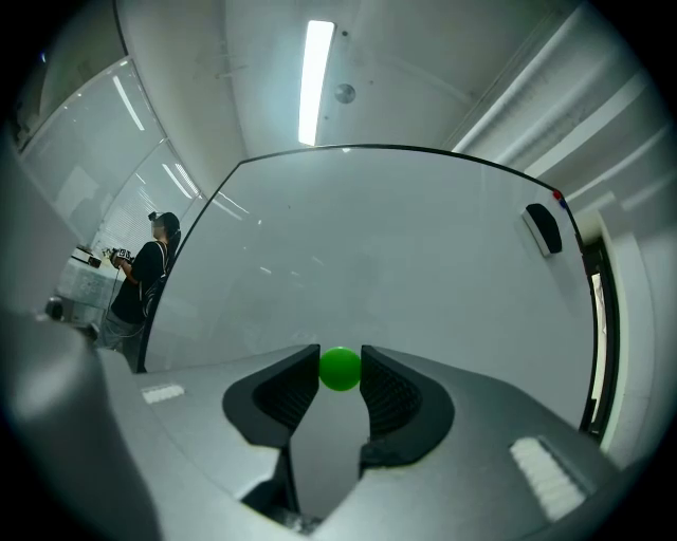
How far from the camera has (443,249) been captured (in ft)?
0.79

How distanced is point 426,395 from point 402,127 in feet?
7.33

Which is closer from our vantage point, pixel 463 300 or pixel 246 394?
pixel 246 394

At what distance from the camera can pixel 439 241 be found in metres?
0.25

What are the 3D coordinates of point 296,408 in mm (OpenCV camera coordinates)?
(-25, 81, 73)

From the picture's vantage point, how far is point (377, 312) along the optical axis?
0.23 m

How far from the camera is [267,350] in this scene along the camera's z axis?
0.772 feet

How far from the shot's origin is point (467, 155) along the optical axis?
1.055 feet

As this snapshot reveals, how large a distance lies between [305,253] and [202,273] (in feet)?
0.99

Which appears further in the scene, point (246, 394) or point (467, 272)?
point (467, 272)

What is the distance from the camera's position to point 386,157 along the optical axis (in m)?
0.36

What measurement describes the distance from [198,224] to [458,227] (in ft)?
2.47

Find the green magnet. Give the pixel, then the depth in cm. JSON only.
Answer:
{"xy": [340, 369], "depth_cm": 10.2}

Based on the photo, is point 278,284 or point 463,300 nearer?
point 463,300

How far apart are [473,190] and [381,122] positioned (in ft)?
6.30

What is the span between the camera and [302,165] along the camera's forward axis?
426mm

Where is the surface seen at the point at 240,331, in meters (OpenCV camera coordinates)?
(-0.186, 0.118, 0.258)

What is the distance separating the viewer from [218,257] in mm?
348
